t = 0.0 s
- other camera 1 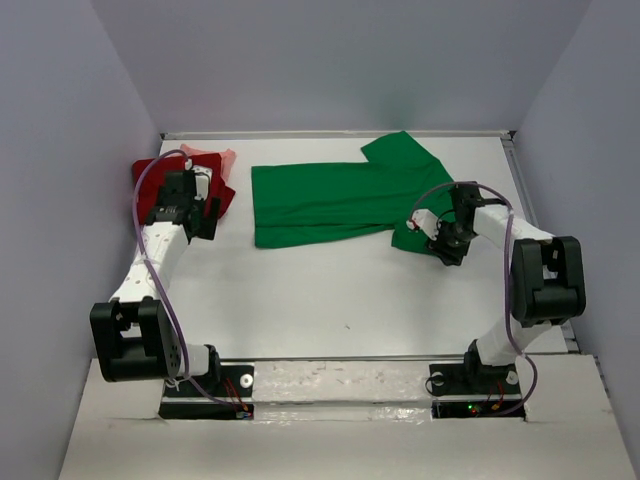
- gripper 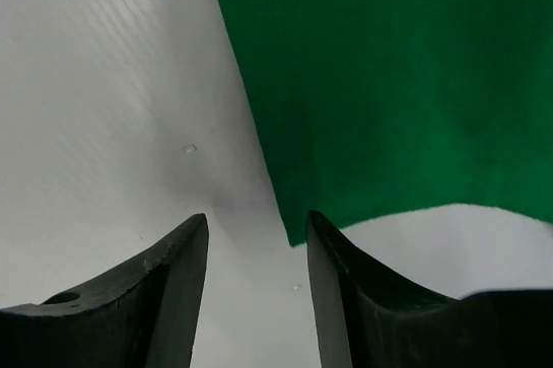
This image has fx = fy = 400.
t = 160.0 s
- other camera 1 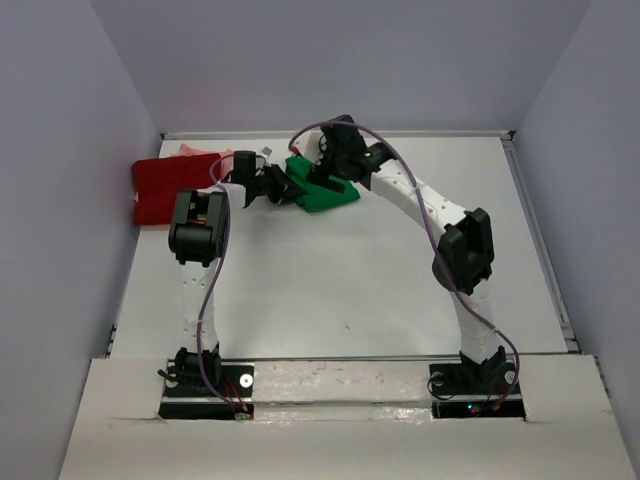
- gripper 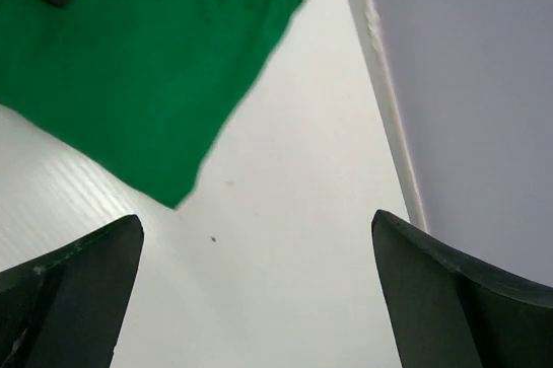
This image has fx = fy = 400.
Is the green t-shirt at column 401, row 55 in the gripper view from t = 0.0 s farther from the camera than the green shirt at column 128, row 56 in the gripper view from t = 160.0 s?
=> No
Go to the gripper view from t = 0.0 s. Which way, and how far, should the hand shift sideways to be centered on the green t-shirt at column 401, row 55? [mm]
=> right by 46
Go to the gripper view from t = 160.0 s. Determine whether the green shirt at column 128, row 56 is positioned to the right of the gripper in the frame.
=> No
